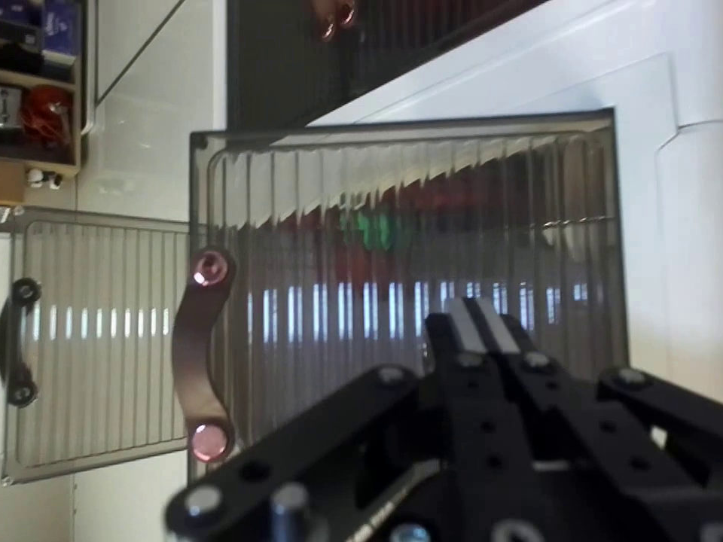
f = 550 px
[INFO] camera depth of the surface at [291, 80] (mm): 456
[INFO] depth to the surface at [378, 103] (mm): 349
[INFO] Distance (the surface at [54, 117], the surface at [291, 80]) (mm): 2318
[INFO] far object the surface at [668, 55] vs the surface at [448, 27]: surface at [448, 27]
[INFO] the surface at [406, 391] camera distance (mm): 114
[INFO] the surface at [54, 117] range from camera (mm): 2347
